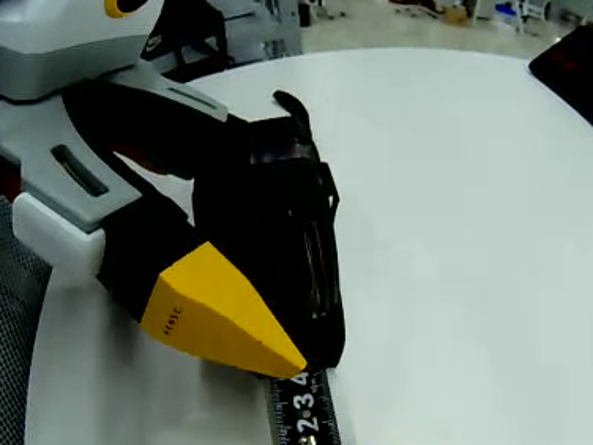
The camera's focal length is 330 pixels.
The camera is separated from point (374, 235) by 17.8 centimeters.
Comparing point (96, 311) and point (488, 396), the smaller distance from the camera belongs to point (488, 396).
Comparing point (459, 329) and point (469, 27), the more distant object is point (469, 27).
The Euclidean distance from point (374, 231) to point (469, 27) measures 399.7 centimeters.
In this image, the depth of point (374, 231) is roughly 18.0 centimeters.
The image puts point (90, 382) at a depth of 14.1 centimeters.
